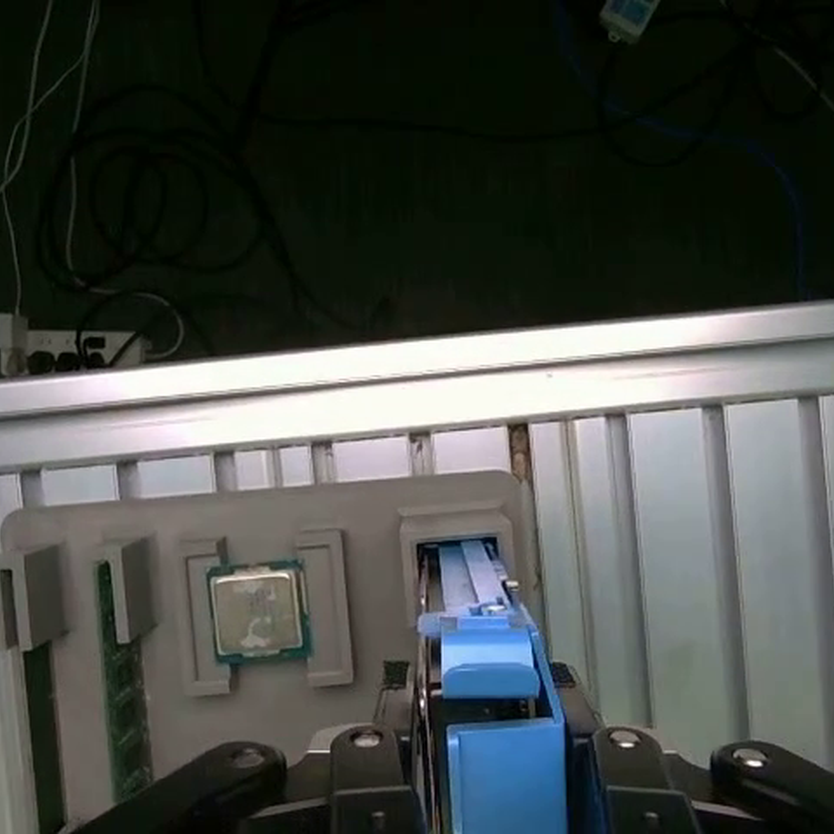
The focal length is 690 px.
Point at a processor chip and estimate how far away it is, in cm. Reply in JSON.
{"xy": [254, 612], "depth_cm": 25.8}
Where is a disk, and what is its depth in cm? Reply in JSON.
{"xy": [475, 600], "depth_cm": 17.5}
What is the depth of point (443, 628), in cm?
14.8
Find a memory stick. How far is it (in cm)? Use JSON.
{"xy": [122, 704], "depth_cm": 25.2}
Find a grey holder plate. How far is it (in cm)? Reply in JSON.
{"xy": [346, 504], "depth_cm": 27.1}
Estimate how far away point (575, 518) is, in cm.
28.1
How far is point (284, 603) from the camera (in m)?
0.26
